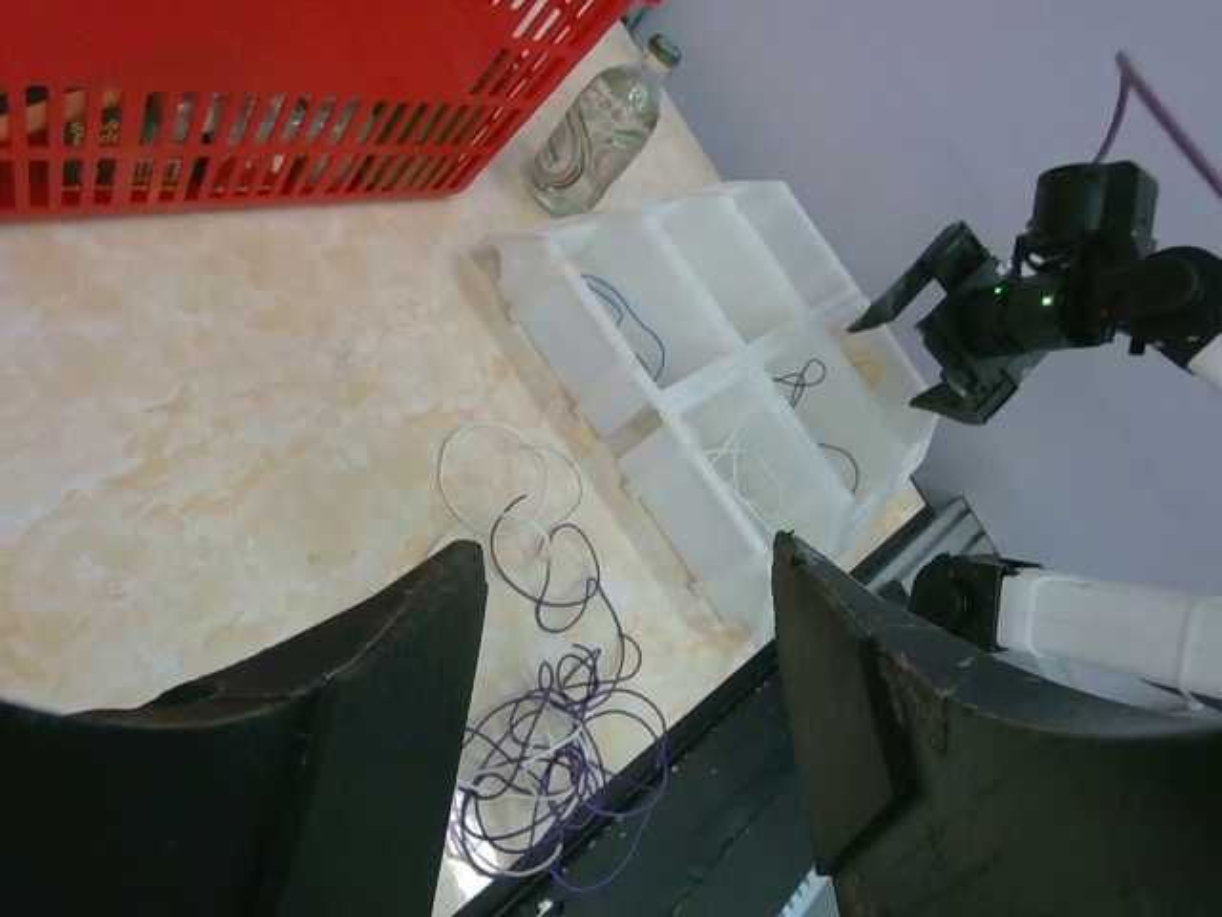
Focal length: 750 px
Suppose a robot must pull the red basket located at (218,104), not push it, so it ends up further off-centre in the image. Which side of the red basket located at (218,104) should the gripper hold, left or right? Left
Sorting detections by x ascending, would the red basket located at (218,104) come after or before an object sitting exactly at the image centre? Before
